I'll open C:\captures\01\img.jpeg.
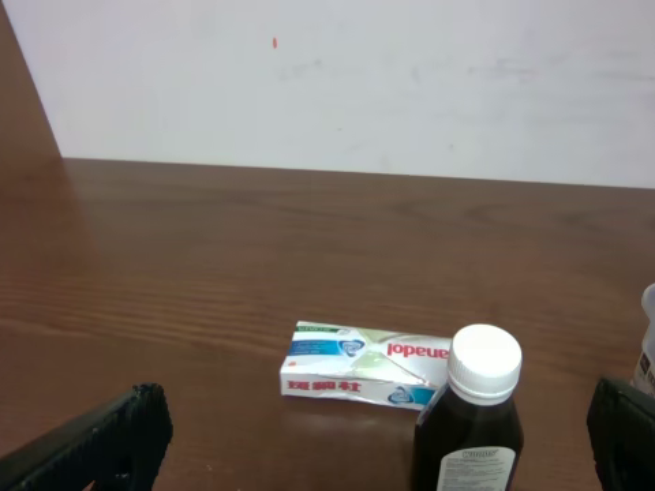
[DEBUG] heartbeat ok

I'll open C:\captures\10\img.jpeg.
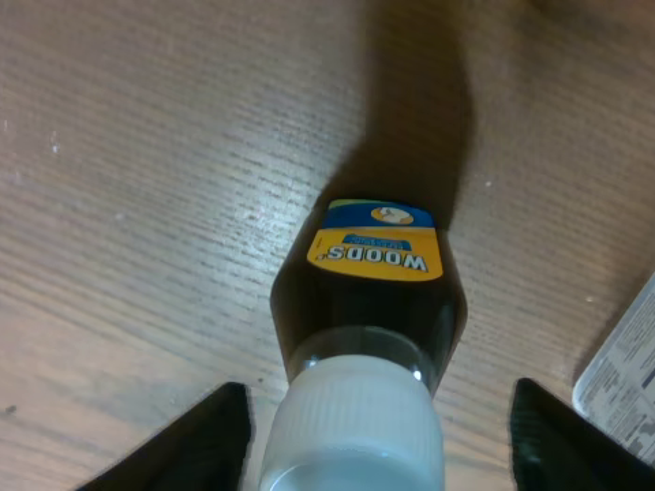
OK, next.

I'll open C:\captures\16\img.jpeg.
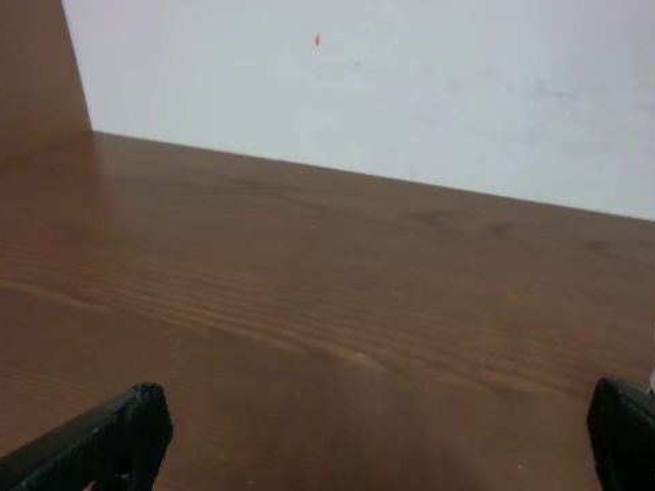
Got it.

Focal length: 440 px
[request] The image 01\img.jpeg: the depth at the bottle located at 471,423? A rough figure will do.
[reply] 18 centimetres
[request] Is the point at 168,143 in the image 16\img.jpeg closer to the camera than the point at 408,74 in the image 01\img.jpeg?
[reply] no
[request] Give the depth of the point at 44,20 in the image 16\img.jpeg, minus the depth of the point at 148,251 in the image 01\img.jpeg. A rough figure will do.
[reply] 14 centimetres
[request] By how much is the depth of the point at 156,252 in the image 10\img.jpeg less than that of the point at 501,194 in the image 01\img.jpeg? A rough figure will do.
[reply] 37 centimetres
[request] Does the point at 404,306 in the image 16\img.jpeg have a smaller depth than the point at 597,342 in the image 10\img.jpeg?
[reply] no
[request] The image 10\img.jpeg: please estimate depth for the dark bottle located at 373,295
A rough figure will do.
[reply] 10 centimetres
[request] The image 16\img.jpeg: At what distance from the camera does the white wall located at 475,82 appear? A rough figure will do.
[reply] 53 centimetres
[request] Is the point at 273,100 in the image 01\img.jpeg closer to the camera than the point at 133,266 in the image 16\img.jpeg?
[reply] no
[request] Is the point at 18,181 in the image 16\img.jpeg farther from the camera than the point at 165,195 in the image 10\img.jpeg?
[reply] yes
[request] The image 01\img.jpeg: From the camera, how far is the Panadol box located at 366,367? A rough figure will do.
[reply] 28 centimetres
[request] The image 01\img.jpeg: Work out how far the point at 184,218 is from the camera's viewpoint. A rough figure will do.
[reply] 53 centimetres
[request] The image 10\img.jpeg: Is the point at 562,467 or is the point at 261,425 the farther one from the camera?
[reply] the point at 261,425
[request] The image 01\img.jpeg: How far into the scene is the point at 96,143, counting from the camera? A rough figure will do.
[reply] 70 centimetres
